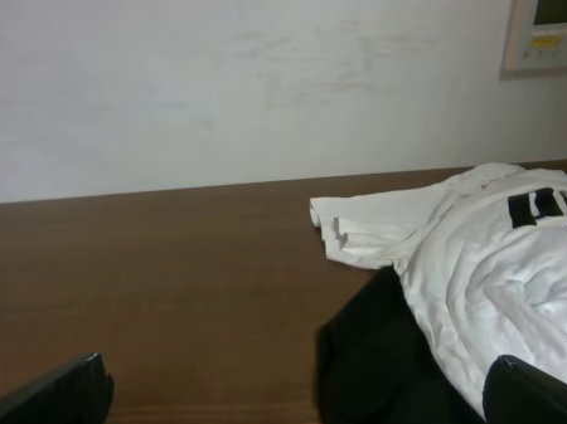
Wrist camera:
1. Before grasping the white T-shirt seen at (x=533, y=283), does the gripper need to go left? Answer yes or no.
no
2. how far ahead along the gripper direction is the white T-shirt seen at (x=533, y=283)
The white T-shirt seen at (x=533, y=283): 8 in.
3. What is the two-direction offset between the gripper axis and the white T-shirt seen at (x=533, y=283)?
Move the gripper 8 in right and 4 in down.
